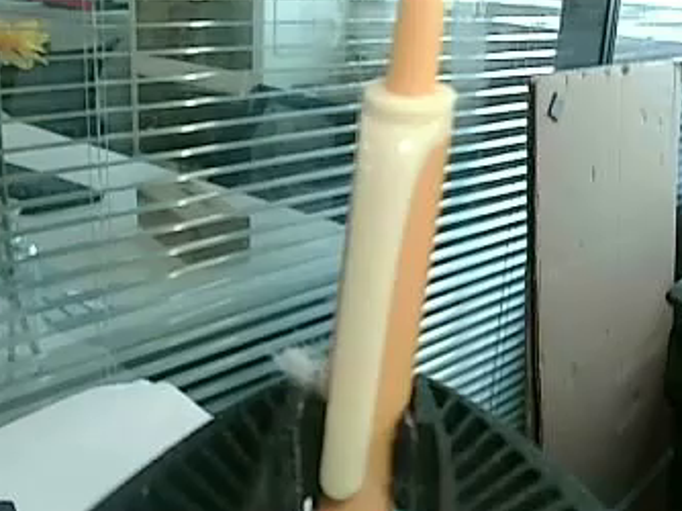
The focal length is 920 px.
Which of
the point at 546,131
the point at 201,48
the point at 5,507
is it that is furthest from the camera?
the point at 546,131

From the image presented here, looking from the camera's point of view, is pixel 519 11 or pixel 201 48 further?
pixel 519 11

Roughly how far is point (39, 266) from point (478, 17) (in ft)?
1.935

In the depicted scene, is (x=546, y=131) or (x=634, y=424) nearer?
(x=546, y=131)

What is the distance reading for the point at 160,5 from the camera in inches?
30.84

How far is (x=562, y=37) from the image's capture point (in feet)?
3.950

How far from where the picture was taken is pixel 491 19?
109.7 cm

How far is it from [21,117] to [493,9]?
59.6 cm

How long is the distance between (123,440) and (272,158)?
320 mm

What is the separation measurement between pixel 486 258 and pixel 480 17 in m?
0.320

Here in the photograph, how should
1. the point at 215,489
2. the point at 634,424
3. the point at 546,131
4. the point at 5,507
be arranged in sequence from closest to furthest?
the point at 215,489 < the point at 5,507 < the point at 546,131 < the point at 634,424

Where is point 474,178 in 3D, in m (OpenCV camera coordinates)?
(0.170, -0.098, 1.160)

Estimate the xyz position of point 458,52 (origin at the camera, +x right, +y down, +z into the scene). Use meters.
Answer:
(0.138, -0.239, 1.073)

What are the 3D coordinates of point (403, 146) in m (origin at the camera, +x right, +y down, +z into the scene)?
(0.008, -0.014, 0.114)

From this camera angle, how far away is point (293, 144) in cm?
93.4

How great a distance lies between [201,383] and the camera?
924mm

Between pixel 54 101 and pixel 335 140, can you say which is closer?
pixel 54 101

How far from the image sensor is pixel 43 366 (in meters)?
0.795

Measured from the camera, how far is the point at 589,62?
125.6 cm

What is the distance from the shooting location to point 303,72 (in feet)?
3.006

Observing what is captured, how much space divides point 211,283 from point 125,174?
0.152 meters

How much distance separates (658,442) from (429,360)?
52.8 centimetres

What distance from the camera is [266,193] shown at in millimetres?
928
